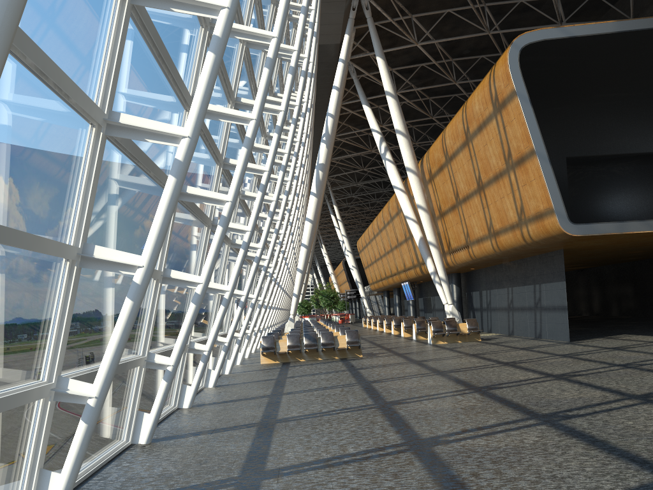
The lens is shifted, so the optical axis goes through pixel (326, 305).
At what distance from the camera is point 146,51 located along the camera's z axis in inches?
215

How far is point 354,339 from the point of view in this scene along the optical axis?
59.1ft

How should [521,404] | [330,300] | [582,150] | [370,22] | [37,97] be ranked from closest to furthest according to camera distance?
[37,97] → [521,404] → [582,150] → [370,22] → [330,300]

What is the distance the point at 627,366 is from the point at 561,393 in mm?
3569

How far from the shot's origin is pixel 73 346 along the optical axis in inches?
198

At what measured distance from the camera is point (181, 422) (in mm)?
8635

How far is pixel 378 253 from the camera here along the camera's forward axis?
43.7 meters

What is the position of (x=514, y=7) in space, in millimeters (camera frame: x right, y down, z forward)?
(10121, -16036, 30195)

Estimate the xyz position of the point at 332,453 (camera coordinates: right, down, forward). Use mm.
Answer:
(66, 1608, 6116)

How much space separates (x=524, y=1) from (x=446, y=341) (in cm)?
2071

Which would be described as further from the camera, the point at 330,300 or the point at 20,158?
the point at 330,300

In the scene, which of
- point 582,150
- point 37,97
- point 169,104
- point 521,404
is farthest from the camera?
point 582,150

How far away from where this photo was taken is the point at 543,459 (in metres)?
5.40

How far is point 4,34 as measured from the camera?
6.40 ft

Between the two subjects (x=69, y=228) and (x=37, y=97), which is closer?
(x=37, y=97)

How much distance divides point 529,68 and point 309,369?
10.8 metres

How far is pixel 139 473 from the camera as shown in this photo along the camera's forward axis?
5.86m

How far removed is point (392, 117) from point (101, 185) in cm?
2106

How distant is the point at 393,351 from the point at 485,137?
7.51 m

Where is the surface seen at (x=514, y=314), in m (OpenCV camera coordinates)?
(7.65, 0.33, 22.90)

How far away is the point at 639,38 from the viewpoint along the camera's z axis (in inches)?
601

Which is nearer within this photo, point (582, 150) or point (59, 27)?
point (59, 27)

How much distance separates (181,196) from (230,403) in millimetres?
4250
